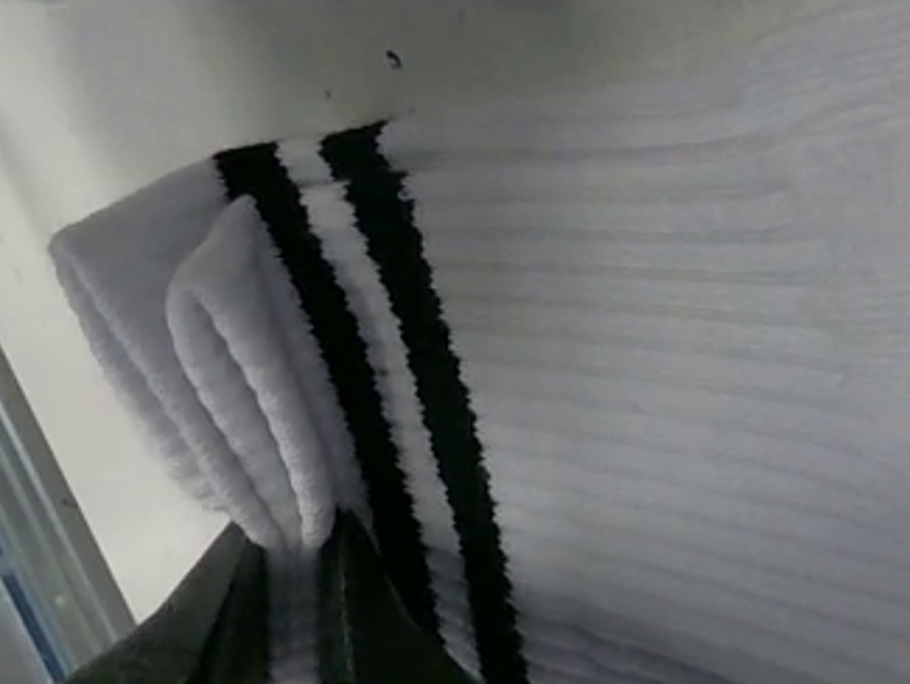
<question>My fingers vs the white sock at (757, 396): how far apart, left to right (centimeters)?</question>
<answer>Looks like 4.3 cm right.</answer>
